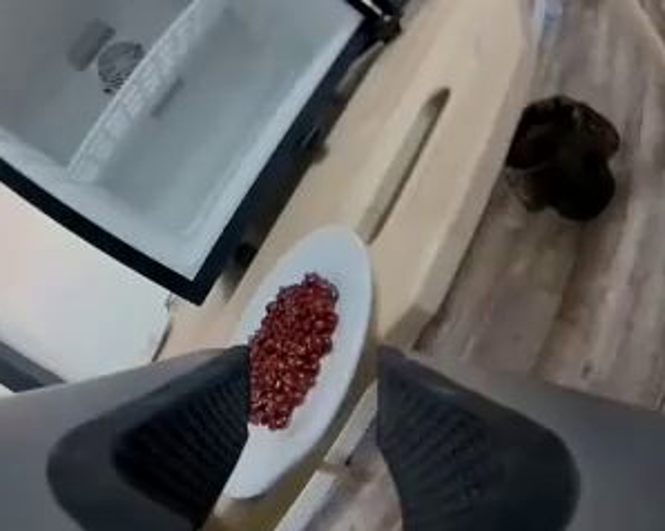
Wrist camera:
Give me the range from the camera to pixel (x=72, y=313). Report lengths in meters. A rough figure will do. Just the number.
0.98
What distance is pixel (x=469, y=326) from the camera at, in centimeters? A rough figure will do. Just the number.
97
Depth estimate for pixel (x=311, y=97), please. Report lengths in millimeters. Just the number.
348
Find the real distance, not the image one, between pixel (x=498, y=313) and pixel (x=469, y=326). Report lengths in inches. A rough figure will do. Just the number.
4
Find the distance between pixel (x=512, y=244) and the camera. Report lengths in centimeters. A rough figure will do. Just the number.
97
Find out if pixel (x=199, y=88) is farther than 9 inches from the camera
yes
